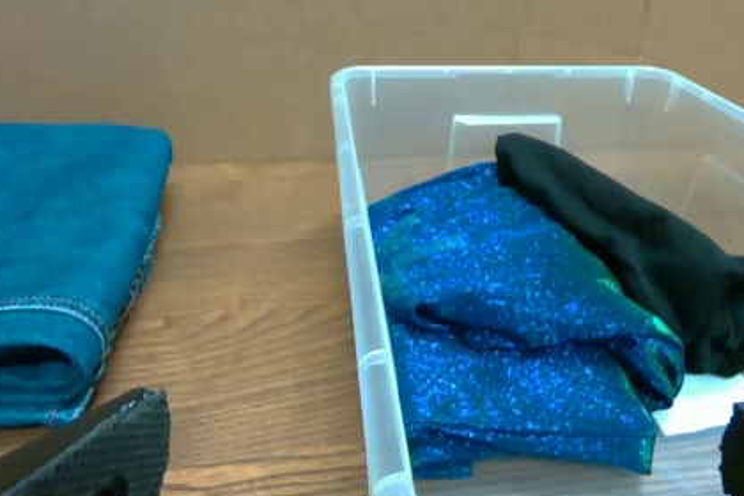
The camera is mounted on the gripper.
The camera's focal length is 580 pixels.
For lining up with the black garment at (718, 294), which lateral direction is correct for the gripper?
Right.
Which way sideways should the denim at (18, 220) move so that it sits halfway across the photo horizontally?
Right.
